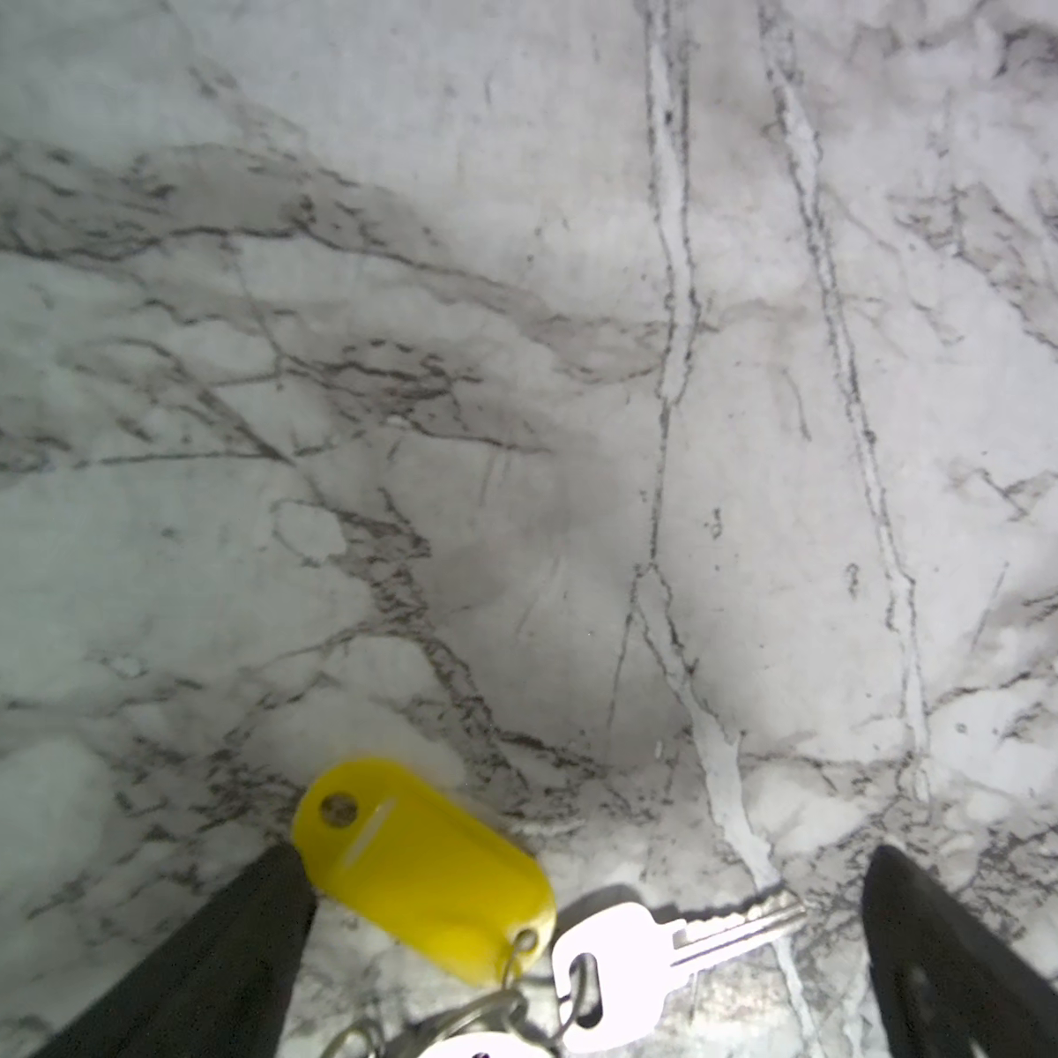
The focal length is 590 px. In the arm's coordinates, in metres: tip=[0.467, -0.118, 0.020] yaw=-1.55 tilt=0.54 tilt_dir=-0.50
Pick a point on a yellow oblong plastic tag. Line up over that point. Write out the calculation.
Yellow oblong plastic tag: pixel (424, 861)
Spot straight below the gripper: (549, 838)
Gap right in the image ≈ -0.022 m
Gap up in the image ≈ 0.002 m
Image right, in the arm's axes = (cos(yaw), sin(yaw)) = (cos(-1.55), sin(-1.55)) = (0.021, -1.000)
Image up, in the arm's axes = (-sin(yaw), cos(yaw)) = (1.000, 0.021)
Move = gap right × image right + gap up × image up = -0.022 × (0.021, -1.000) + 0.002 × (1.000, 0.021) = (0.002, 0.022) m
New position = tip + move = (0.467, -0.118) + (0.002, 0.022) = (0.469, -0.096) m
Distance to move = √(0.002² + 0.022²) = 0.022 m
Lined up before moving (within 0.02 m)? 0.022 ≥ 0.02, so no
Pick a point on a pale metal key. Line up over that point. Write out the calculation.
Pale metal key: pixel (622, 954)
Spot straight below the gripper: (549, 838)
Gap right in the image ≈ 0.015 m
Gap up in the image ≈ -0.021 m
Image right, in the arm's axes = (cos(yaw), sin(yaw)) = (cos(-1.55), sin(-1.55)) = (0.021, -1.000)
Image up, in the arm's axes = (-sin(yaw), cos(yaw)) = (1.000, 0.021)
Move = gap right × image right + gap up × image up = 0.015 × (0.021, -1.000) + (-0.021) × (1.000, 0.021) = (-0.021, -0.015) m
New position = tip + move = (0.467, -0.118) + (-0.021, -0.015) = (0.446, -0.133) m
Distance to move = √((-0.021)² + (-0.015)²) = 0.026 m
Lined up before moving (within 0.02 m)? 0.026 ≥ 0.02, so no
